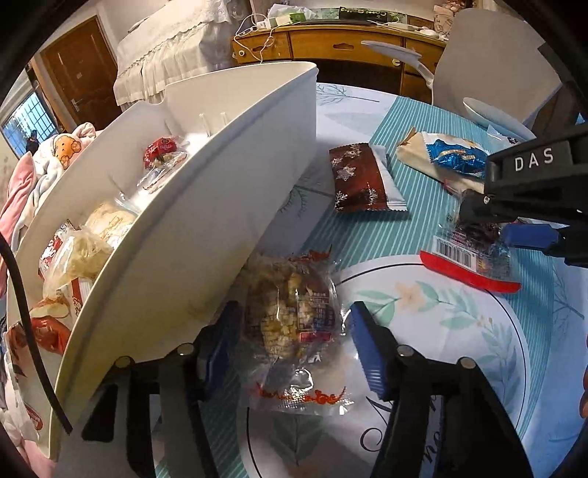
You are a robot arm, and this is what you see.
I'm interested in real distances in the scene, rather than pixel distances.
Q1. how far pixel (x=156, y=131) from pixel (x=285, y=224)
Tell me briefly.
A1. Looks like 254 millimeters.

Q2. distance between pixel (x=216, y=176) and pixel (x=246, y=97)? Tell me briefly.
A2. I get 155 millimeters.

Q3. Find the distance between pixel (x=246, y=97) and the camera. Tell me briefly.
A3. Close to 189 millimeters.

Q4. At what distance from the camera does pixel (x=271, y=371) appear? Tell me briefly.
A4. The camera is 116 millimeters from pixel (x=271, y=371).

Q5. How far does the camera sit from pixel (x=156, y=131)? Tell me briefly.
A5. The depth is 249 millimeters.

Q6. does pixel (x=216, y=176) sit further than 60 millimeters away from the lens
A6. Yes.

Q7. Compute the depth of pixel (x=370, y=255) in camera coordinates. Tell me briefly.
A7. I'd say 144 millimeters.

